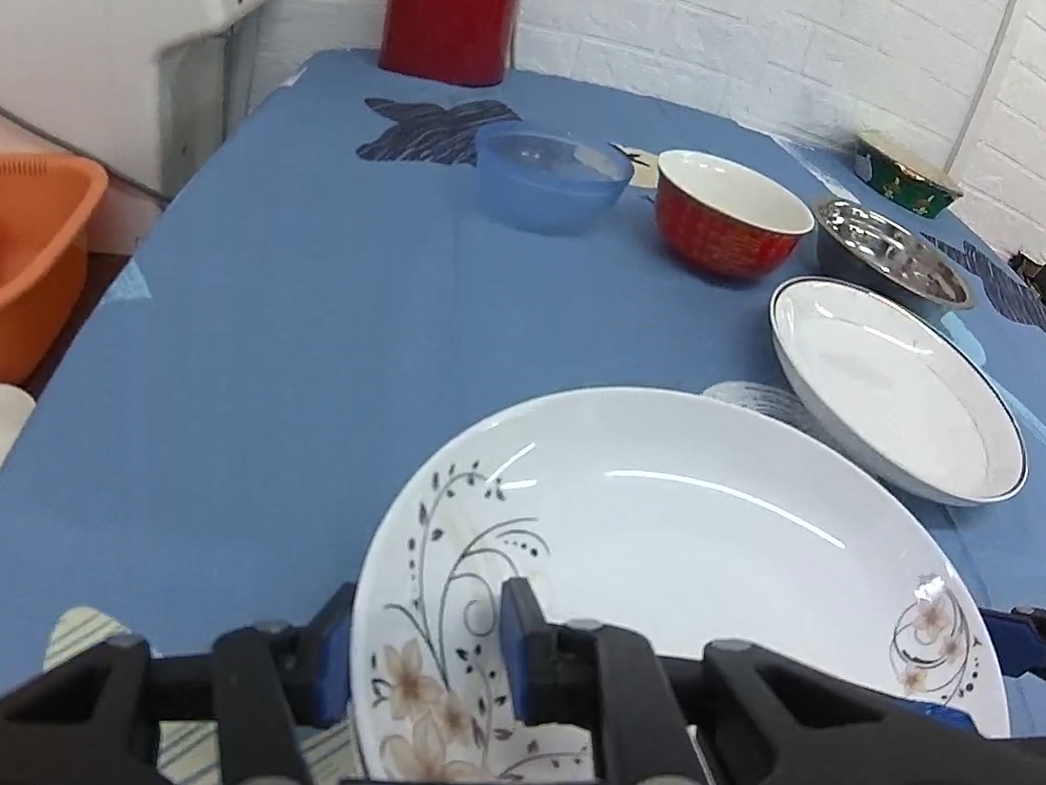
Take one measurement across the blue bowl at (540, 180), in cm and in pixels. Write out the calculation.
Physical size ≈ 8.5 cm
Edge pixels: (477, 163), (615, 201)
Size in the image = √((615 − 477)² + (201 − 163)²) = 143 px
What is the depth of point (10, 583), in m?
0.179
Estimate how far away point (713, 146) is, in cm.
63.4
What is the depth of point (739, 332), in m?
0.361
